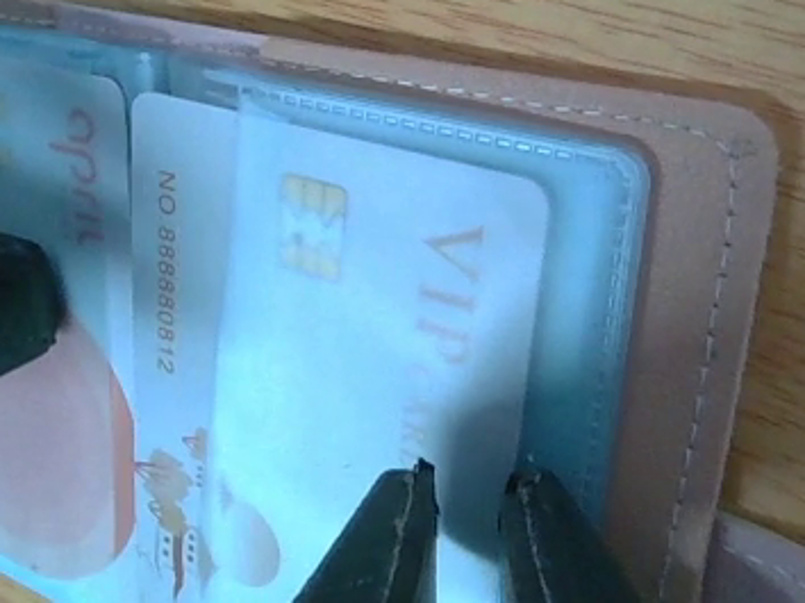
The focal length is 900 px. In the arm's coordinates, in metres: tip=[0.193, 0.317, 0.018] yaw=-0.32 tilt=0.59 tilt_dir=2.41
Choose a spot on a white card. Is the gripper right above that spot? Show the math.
White card: pixel (358, 321)
Where the gripper would land: (477, 509)
Error right in the picture ~ -0.015 m
Error up in the picture ~ 0.019 m
Picture right, in the arm's axes = (cos(yaw), sin(yaw)) = (cos(-0.32), sin(-0.32)) = (0.949, -0.315)
Picture up, in the arm's axes = (-sin(yaw), cos(yaw)) = (0.315, 0.949)
Move = error right * picture right + error up * picture up = -0.015 * (0.949, -0.315) + 0.019 * (0.315, 0.949) = (-0.008, 0.023) m
Goal = tip + move = (0.193, 0.317) + (-0.008, 0.023) = (0.185, 0.340) m
Distance to move = sqrt((-0.008)**2 + 0.023**2) = 0.024 m
Lined up (within 0.02 m)? 0.024 >= 0.02, so no
